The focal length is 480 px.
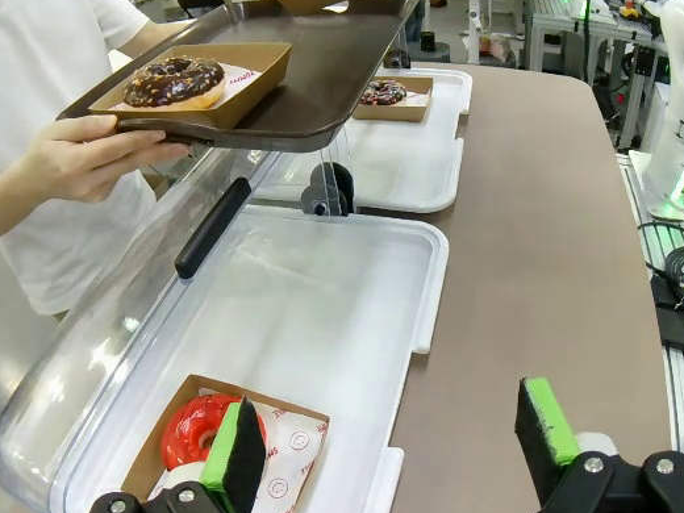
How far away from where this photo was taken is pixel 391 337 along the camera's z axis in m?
0.47

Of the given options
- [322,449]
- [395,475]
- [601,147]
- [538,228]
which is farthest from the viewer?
[601,147]

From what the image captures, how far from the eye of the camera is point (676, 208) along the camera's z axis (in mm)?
765

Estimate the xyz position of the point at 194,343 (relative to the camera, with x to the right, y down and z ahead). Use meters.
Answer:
(-0.157, 0.092, 0.484)

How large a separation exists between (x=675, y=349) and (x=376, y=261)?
46.6cm

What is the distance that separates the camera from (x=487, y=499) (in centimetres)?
34.2

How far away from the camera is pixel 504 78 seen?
90.7 centimetres

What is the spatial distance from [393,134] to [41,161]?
0.54 m

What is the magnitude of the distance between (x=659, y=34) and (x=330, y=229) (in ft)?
7.13

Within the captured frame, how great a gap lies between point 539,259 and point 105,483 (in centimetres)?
51.9

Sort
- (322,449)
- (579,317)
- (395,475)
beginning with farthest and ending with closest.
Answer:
(579,317), (322,449), (395,475)

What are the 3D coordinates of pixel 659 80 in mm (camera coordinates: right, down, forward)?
(1575, -876, 1887)

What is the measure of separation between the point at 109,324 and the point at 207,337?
22.3cm

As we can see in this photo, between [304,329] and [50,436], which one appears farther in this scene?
[304,329]

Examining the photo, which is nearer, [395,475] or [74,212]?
[395,475]

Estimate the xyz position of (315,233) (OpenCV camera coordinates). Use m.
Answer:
(-0.033, -0.028, 0.586)

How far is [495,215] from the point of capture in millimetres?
595

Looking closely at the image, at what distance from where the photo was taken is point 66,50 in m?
0.54

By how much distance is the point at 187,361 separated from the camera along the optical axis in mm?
468

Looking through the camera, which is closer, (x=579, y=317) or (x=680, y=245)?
(x=579, y=317)

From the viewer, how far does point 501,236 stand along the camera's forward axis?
0.56m

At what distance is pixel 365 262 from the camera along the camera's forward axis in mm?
547

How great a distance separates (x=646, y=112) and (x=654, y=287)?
6.509ft
